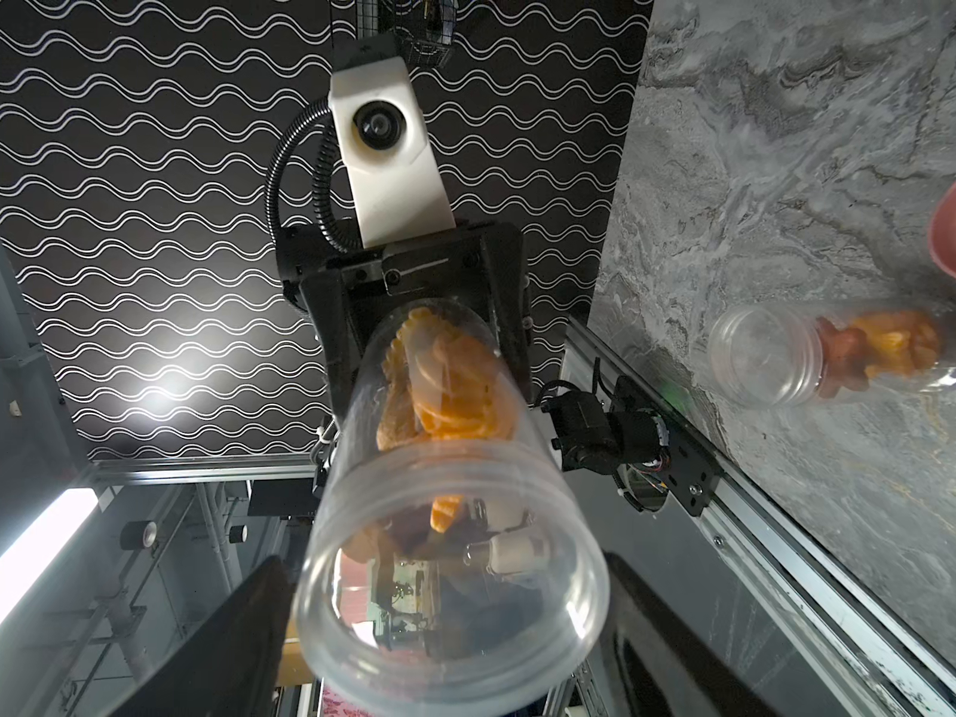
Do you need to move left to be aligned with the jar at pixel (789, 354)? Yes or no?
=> no
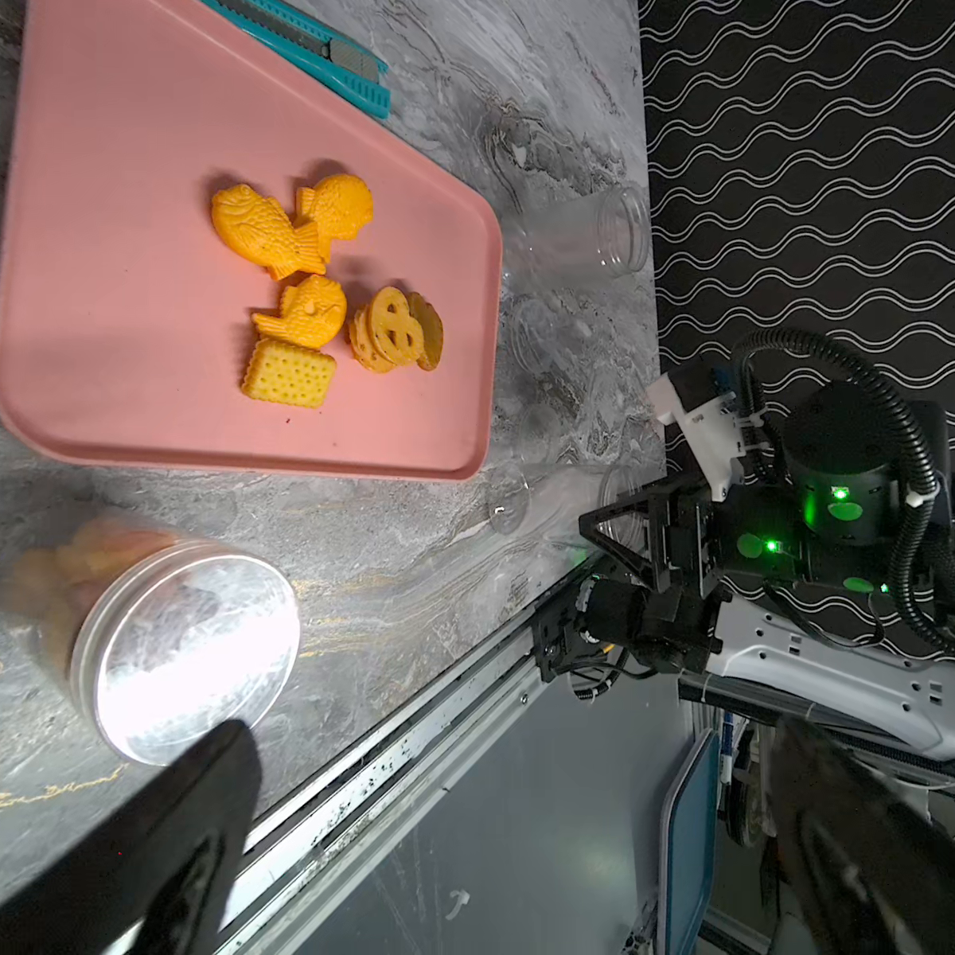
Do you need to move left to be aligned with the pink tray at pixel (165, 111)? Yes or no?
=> yes
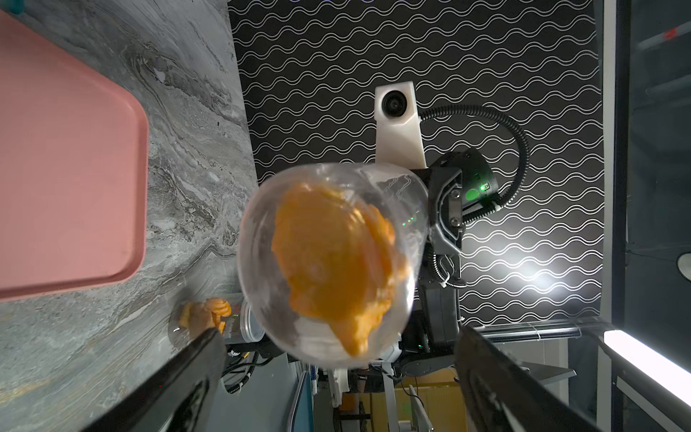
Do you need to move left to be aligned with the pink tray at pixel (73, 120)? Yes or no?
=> yes
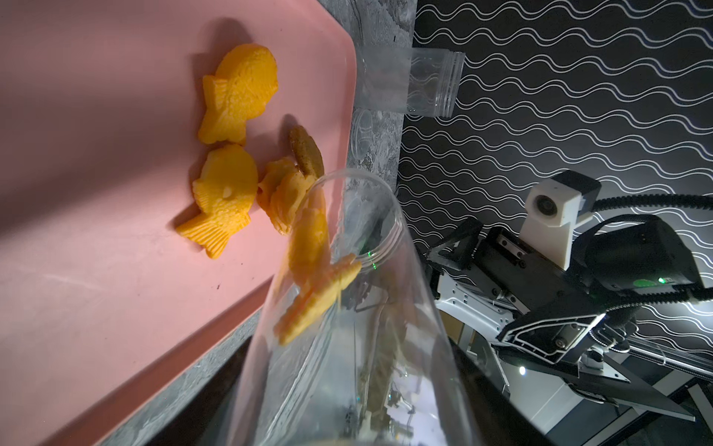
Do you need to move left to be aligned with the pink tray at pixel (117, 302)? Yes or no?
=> yes
